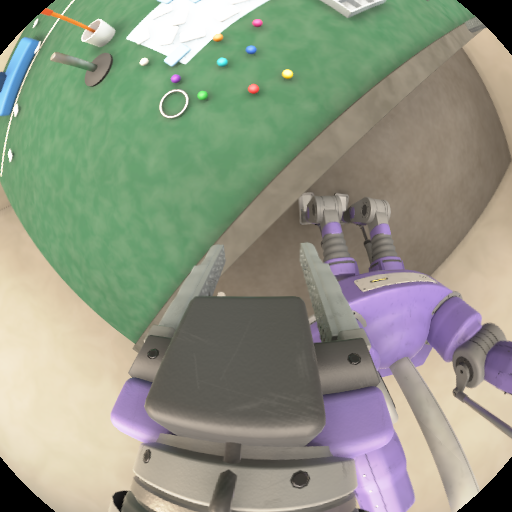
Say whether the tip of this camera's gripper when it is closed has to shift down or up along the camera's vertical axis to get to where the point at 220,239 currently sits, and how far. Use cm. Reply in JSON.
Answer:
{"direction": "up", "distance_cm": 2.6}

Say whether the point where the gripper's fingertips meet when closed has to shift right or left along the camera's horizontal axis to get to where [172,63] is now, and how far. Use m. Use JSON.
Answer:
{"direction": "left", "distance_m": 0.154}

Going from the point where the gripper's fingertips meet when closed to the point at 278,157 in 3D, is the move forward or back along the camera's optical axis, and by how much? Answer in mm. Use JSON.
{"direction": "forward", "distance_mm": 126}

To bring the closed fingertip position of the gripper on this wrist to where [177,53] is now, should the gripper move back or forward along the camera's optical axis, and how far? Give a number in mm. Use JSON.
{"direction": "forward", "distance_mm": 25}

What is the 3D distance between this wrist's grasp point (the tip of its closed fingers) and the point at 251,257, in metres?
1.022

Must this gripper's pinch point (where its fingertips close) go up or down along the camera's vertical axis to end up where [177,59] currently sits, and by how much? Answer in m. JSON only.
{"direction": "up", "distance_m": 0.346}

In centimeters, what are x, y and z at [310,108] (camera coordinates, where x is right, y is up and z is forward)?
(9.0, 24.3, 25.1)

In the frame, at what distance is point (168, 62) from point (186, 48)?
0.042 m

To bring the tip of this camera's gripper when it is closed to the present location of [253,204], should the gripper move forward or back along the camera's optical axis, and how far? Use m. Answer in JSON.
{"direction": "forward", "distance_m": 0.140}

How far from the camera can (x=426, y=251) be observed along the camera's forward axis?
1.084 meters

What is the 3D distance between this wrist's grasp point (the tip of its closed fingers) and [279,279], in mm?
1102

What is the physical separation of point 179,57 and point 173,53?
0.063ft

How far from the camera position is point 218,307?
0.047 m

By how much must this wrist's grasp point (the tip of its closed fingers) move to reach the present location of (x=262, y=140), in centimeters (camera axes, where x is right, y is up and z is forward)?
(0.5, 18.6, 11.4)

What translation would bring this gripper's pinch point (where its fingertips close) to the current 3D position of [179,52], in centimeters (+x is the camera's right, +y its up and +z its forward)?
(-14.2, 36.0, 2.5)

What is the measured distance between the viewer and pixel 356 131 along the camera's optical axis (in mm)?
240

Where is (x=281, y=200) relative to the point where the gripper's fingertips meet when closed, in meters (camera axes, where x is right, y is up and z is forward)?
(0.035, 0.085, 0.135)

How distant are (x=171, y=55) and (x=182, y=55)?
23 millimetres

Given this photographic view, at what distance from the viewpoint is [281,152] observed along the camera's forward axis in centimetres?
29.0

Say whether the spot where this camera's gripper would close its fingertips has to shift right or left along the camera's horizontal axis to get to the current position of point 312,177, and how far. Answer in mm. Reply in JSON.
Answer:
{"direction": "right", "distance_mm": 83}
